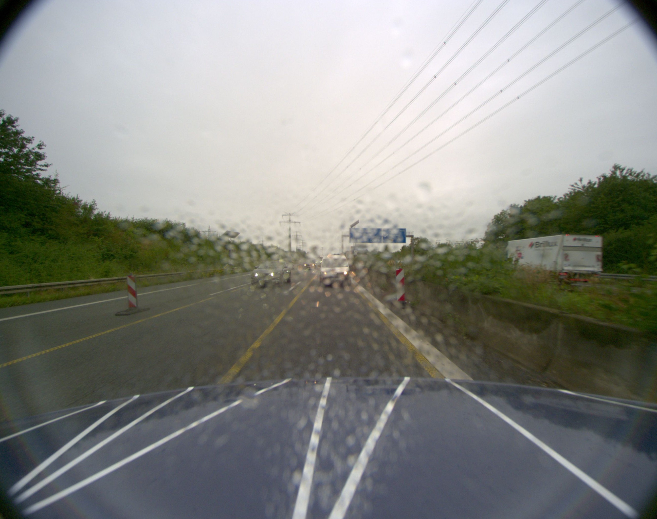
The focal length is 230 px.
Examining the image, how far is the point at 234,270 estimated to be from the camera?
1208 inches

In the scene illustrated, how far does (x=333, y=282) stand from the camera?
1230cm

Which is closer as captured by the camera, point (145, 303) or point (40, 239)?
point (145, 303)

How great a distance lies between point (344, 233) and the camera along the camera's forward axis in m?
65.9

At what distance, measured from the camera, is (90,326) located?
634 cm

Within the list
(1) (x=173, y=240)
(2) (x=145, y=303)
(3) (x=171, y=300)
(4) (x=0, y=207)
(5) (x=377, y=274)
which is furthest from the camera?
(1) (x=173, y=240)

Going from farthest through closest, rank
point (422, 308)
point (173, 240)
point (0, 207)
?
point (173, 240), point (0, 207), point (422, 308)

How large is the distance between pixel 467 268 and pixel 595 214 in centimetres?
3146

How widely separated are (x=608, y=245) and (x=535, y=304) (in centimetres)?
1512

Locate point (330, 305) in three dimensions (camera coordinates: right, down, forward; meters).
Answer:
(0.02, 1.54, 8.21)

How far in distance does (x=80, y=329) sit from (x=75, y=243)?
1749 centimetres

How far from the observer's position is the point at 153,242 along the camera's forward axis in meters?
27.8

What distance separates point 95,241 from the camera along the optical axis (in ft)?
65.1

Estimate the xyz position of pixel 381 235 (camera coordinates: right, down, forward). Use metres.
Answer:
(14.59, -7.66, 65.62)

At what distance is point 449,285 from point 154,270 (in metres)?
25.3

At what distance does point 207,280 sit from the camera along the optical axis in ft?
66.8

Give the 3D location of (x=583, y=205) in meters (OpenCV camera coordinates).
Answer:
(31.65, -6.99, 28.74)

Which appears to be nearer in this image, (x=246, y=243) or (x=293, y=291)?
(x=293, y=291)

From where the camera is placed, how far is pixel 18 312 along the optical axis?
8.38 meters

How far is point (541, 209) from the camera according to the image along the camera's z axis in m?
32.4

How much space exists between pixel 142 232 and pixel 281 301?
2819cm

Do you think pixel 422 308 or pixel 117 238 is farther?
pixel 117 238

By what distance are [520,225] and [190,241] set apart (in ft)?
172
